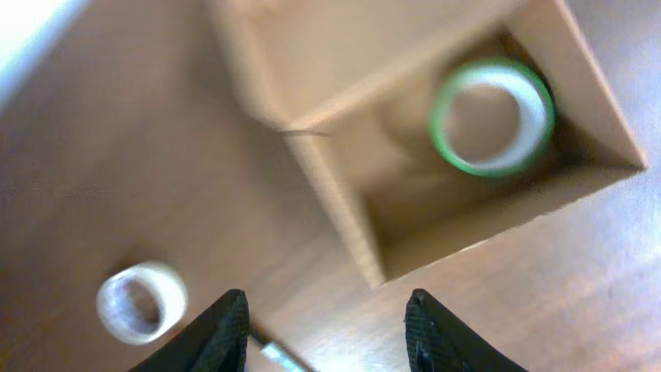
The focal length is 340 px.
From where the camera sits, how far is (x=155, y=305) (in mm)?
417

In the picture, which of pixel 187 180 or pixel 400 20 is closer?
pixel 400 20

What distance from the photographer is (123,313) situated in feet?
1.385

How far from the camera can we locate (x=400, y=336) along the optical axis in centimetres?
35.7

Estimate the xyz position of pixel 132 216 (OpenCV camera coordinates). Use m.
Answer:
(-0.241, 0.036, 0.404)

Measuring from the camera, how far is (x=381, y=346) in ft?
1.193

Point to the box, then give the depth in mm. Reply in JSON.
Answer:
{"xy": [351, 223], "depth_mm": 254}

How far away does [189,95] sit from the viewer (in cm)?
36.4

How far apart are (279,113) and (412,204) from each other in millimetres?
161

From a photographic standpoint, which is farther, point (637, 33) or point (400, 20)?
point (637, 33)

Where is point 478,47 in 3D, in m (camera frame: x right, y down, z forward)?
(0.132, -0.125, 0.299)

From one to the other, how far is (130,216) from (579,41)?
0.459m

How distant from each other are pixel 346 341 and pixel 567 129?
0.297m

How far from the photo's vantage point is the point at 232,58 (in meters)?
0.347

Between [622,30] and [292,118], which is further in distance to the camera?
[622,30]

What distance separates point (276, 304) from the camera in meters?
0.381

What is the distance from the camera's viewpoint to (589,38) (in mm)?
281

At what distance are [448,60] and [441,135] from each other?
2.75 inches
